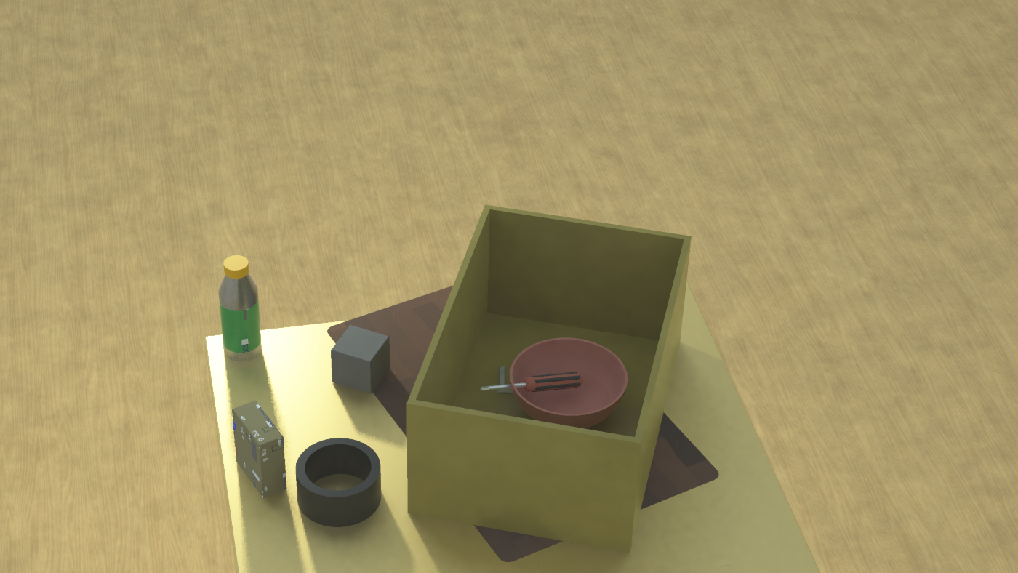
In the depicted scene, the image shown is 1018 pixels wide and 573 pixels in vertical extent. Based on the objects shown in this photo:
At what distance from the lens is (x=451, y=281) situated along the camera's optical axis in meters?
3.876

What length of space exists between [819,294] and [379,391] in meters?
1.707

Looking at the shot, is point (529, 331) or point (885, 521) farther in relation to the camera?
point (885, 521)

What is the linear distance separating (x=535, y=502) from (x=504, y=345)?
33.5 centimetres

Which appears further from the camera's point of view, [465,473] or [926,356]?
[926,356]

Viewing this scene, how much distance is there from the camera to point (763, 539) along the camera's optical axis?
2187mm

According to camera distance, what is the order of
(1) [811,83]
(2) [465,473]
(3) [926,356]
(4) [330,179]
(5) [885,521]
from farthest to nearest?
(1) [811,83] > (4) [330,179] > (3) [926,356] > (5) [885,521] > (2) [465,473]

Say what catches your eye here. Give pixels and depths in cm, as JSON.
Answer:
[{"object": "bowl", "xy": [577, 401], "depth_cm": 235.1}]

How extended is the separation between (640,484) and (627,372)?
0.914 ft

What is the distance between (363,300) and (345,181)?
411 millimetres

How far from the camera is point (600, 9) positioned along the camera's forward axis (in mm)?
4732

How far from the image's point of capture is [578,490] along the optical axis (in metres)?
2.121

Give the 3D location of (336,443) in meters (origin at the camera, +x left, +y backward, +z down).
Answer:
(0.200, -2.222, 0.182)

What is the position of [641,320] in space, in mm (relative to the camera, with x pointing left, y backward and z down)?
(-169, -2437, 43)

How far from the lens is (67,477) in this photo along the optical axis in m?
3.410

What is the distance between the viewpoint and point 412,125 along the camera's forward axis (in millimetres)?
4310

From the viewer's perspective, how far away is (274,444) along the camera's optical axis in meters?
2.175

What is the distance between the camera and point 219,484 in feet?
11.173
